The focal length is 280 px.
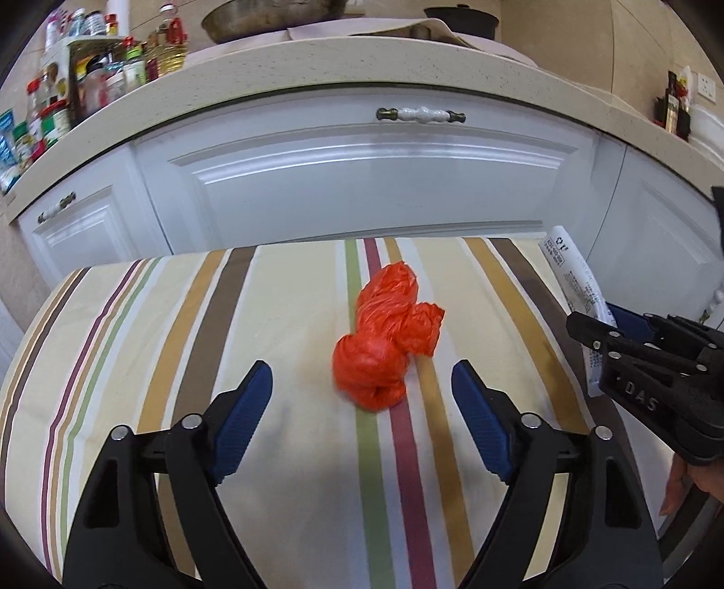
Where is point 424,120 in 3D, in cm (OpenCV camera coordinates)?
(7.5, -21.1, 29.1)

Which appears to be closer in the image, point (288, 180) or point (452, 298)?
point (452, 298)

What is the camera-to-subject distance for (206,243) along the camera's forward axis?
0.378 metres

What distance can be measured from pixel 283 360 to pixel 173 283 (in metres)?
0.167

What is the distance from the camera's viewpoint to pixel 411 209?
404mm

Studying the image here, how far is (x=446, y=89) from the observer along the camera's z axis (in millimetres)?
283

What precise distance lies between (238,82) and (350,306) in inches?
11.02

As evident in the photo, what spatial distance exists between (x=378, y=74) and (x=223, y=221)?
289mm

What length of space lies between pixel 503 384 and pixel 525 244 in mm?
193

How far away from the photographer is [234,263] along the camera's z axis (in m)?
0.263

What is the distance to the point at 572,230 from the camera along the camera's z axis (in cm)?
49.6

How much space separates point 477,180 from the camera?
0.387m

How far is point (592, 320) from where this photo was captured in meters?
0.129

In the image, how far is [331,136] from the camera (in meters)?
0.313

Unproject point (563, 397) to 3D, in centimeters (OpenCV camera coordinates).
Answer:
(13.4, 7.0, 14.2)

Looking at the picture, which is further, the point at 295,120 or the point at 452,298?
the point at 295,120

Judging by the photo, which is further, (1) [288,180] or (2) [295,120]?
(1) [288,180]

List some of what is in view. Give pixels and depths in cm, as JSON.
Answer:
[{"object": "crumpled orange plastic bag", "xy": [385, 345], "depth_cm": 14.1}, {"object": "striped tablecloth", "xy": [281, 316], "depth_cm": 20.7}]
